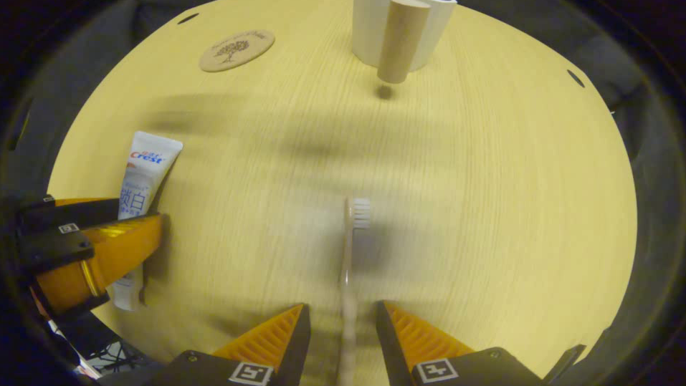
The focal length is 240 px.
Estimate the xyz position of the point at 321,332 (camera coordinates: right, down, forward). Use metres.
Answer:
(-0.012, 0.091, 0.115)

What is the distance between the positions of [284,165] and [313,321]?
4.17 inches

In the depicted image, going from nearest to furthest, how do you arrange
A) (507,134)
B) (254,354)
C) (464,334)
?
(254,354)
(464,334)
(507,134)

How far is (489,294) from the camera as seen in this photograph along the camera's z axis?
0.383 ft

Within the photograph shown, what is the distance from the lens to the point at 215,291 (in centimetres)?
11.9

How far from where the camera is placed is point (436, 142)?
0.460ft

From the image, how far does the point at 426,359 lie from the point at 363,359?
6.5 cm

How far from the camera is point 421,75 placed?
6.20 inches

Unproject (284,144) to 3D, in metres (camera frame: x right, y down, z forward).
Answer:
(-0.035, -0.035, 0.139)

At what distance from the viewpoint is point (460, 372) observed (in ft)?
0.163

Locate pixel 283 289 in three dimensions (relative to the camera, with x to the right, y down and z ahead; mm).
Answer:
(-34, 61, 120)

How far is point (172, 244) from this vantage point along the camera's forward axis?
0.411 ft

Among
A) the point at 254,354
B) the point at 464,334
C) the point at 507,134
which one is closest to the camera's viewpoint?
the point at 254,354

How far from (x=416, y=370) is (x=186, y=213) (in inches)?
6.26

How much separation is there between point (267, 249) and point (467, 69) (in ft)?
0.760

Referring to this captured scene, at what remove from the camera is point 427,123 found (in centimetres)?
14.4

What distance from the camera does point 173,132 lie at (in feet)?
0.475

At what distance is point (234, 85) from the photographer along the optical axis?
154 millimetres

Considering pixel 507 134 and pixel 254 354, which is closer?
pixel 254 354

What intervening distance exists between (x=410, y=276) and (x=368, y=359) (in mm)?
68

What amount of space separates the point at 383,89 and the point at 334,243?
0.122 m

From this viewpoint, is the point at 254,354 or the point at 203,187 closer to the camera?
the point at 254,354

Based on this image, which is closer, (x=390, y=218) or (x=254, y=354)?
(x=254, y=354)
